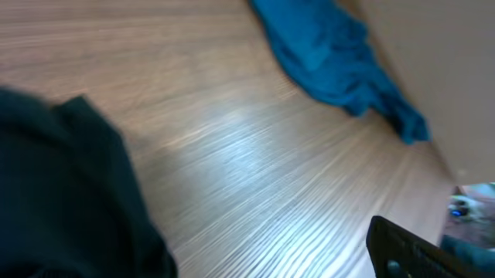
Which way should the wrist camera pan, right or left, to bring the blue garment at [322, 51] to the middle of the image? Format: JSON
=> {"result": "right"}
If air were blown at the blue garment at [322, 51] from the photo's middle outward, which way would the blue garment at [322, 51] be pushed, left or right? Format: JSON
=> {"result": "right"}
